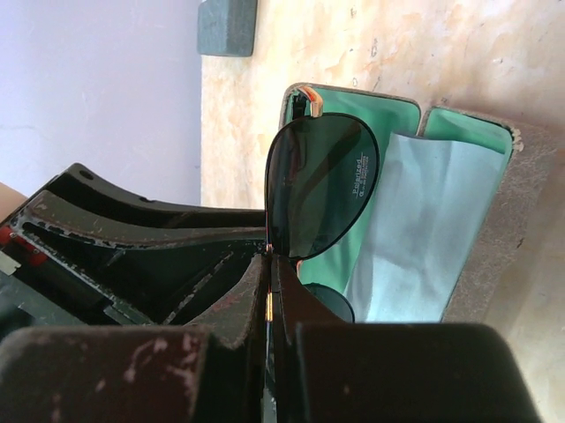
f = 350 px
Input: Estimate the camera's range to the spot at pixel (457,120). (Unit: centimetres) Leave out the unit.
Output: 13.4
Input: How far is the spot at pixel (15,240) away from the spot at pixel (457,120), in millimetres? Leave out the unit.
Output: 179
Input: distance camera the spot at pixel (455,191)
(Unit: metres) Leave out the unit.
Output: 0.160
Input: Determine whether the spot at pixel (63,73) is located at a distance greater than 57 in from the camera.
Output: No.
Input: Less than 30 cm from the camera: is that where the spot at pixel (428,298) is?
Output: Yes.
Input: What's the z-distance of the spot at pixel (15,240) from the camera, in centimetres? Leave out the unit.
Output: 13.3
